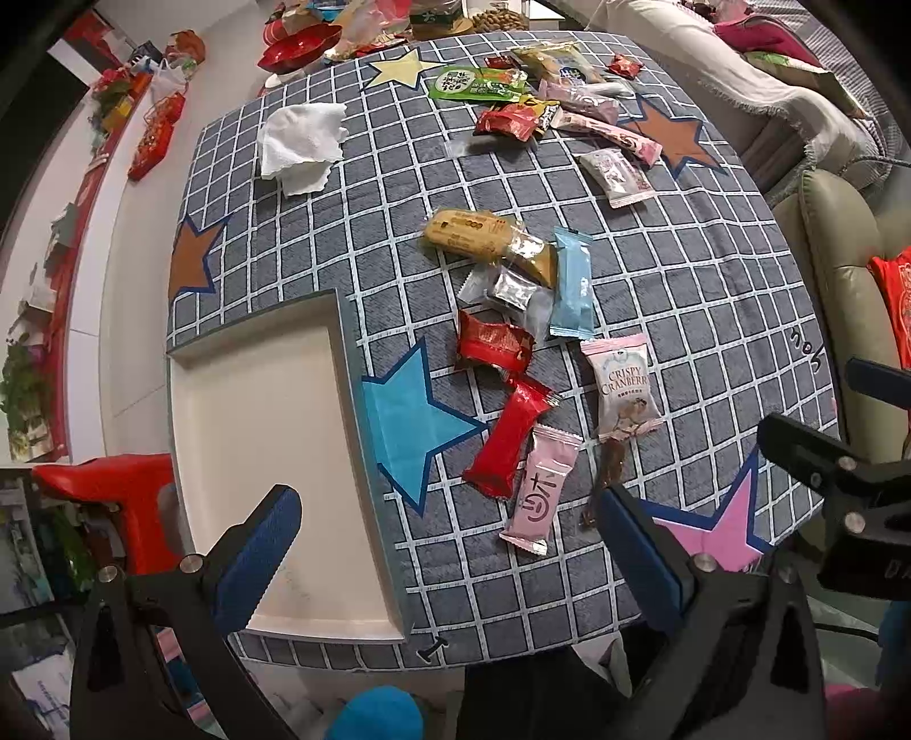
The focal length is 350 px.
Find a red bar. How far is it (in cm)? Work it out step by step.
Pixel: (510, 436)
Endpoints: (482, 493), (538, 381)
Size in pixels = √((538 - 482)² + (493 - 381)²) = 125 px
True size ≈ 9.8 cm
Distance = focal length × true size / size in pixels = 350 × 9.8 / 125 = 27.4 cm
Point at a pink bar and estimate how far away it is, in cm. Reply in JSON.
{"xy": [540, 490], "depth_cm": 25.5}
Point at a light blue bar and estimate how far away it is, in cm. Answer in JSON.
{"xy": [573, 285], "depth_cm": 26.4}
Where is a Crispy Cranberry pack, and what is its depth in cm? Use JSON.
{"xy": [624, 385], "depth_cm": 25.1}
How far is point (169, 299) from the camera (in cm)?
32.9
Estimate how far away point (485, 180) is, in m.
0.301
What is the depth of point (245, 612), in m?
0.066
